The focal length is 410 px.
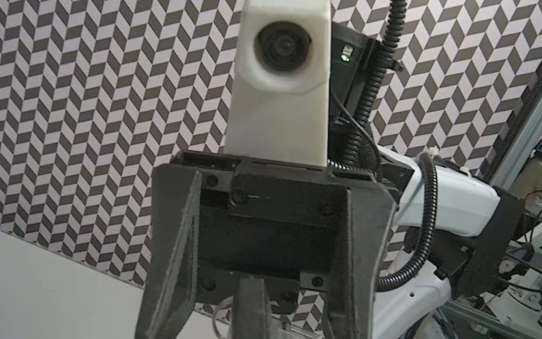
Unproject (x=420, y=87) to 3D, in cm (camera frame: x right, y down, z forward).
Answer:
(24.0, -12.3, 68.8)

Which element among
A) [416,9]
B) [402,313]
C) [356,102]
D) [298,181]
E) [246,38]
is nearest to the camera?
[246,38]

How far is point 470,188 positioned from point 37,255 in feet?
2.153

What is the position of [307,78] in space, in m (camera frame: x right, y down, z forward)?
(0.014, -0.031, 0.157)

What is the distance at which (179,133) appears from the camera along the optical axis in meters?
0.712

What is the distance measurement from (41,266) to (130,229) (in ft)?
0.553

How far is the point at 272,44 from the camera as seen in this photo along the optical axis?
152mm

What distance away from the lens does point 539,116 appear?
0.668 m

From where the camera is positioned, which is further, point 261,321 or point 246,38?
point 246,38

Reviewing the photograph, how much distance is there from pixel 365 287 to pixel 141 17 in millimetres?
634

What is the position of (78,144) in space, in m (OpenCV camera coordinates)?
(-0.350, -0.039, 0.717)

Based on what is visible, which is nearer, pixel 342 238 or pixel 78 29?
pixel 342 238

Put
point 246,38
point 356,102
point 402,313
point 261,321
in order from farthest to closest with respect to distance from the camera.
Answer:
point 402,313
point 356,102
point 246,38
point 261,321

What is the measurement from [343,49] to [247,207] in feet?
0.361

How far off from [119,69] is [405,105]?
48.1 cm

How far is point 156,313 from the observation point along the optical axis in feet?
0.400

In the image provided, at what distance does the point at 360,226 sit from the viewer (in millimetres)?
160

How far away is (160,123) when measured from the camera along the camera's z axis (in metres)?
0.708

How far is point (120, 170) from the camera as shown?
2.395ft

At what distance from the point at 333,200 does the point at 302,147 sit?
0.088ft

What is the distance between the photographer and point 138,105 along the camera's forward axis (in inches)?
27.52

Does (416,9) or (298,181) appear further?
(416,9)

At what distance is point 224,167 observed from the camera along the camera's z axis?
188 mm
